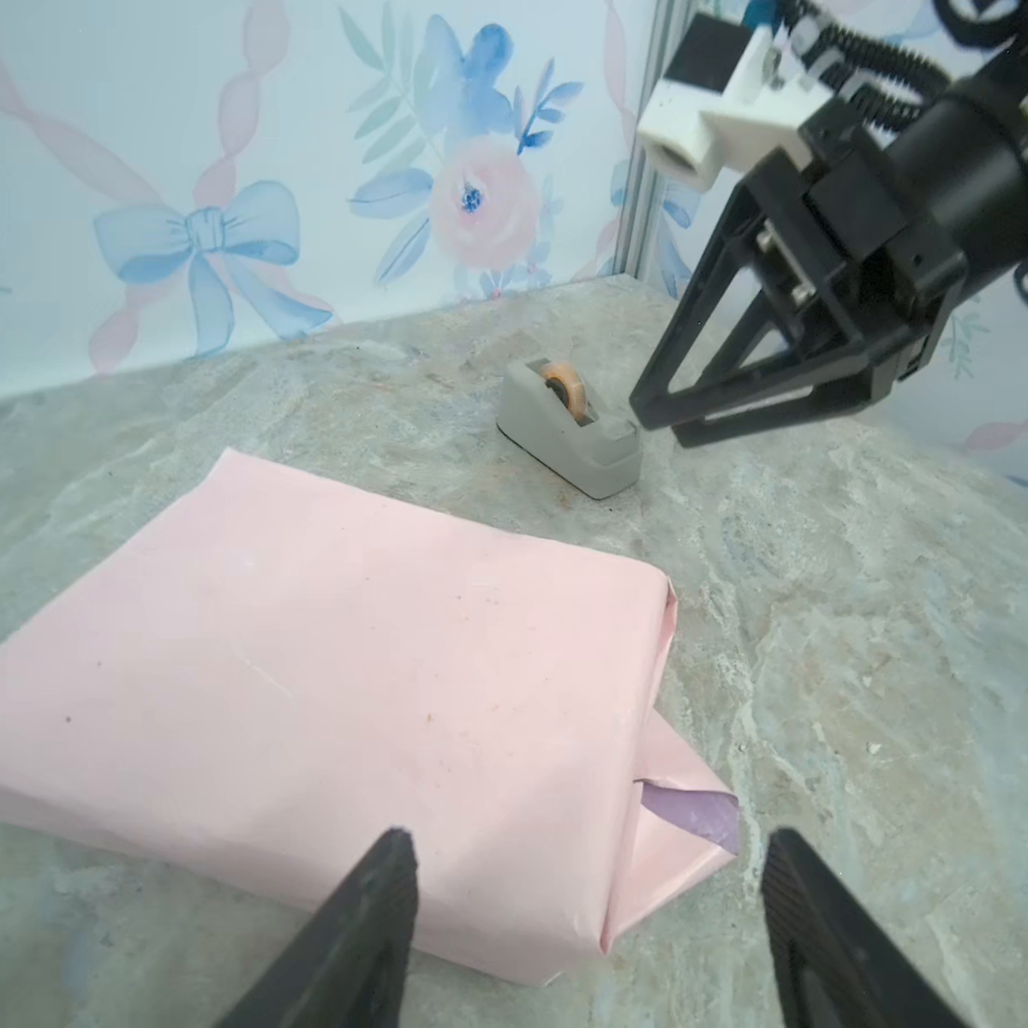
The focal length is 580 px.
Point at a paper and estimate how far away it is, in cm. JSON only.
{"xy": [326, 666], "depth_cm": 20.1}
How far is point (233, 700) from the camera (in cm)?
18.7
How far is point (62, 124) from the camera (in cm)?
37.4
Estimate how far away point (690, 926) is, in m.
0.233
